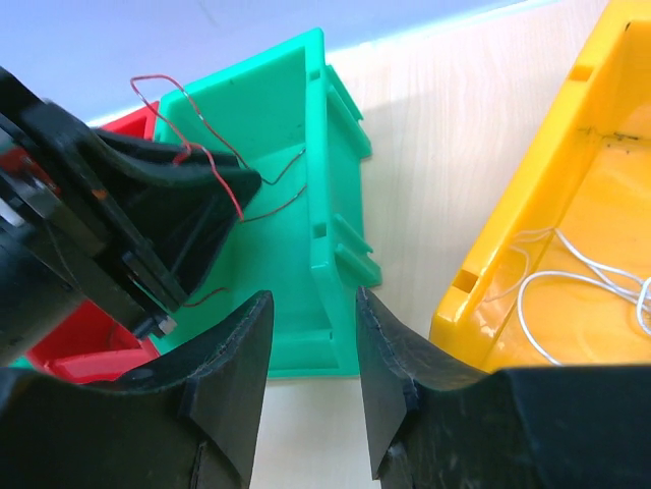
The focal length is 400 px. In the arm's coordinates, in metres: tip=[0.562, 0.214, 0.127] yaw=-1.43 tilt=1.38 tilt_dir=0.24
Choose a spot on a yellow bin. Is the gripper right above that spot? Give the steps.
Yellow bin: at (600, 194)
Going straight down, the gripper lands at: (388, 348)
Error right in the picture ≈ 0.117 m
Error up in the picture ≈ 0.060 m
Picture right, in the arm's axes = (cos(yaw), sin(yaw)) = (cos(-1.43), sin(-1.43)) = (0.140, -0.990)
Picture up, in the arm's axes = (-sin(yaw), cos(yaw)) = (0.990, 0.140)
Move = error right × picture right + error up × picture up = 0.117 × (0.140, -0.990) + 0.060 × (0.990, 0.140) = (0.076, -0.107) m
Target = tip + move = (0.562, 0.214) + (0.076, -0.107) = (0.638, 0.107) m
Distance to move = √(0.076² + (-0.107)²) = 0.131 m
Lined up (within 0.02 m)? 0.131 ≥ 0.02, so no
